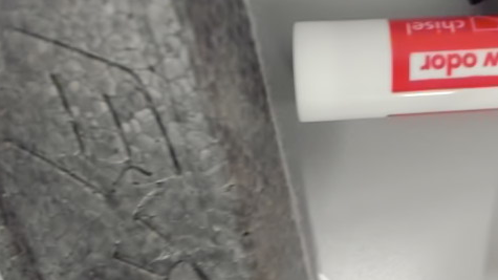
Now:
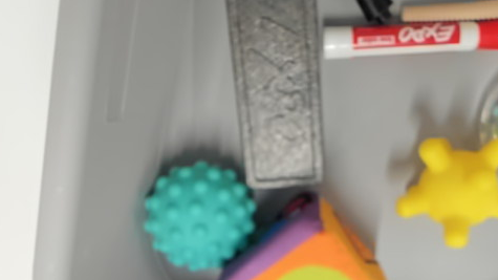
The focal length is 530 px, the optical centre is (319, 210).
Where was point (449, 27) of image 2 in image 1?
out of view
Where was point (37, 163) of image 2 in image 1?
out of view
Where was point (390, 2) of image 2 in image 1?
out of view
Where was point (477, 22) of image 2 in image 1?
out of view
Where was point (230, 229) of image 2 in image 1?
out of view
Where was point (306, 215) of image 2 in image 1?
out of view
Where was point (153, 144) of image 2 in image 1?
out of view
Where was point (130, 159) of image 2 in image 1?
out of view
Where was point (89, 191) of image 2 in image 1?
out of view
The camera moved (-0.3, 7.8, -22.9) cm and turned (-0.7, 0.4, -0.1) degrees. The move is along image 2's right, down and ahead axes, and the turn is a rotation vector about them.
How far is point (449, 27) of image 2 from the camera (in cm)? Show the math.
Same point in image 1: out of view, so can't triangulate
Estimated depth ≈ 32.1 cm
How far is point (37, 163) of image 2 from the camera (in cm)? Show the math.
Same point in image 1: out of view, so can't triangulate
Estimated depth ≈ 37.3 cm
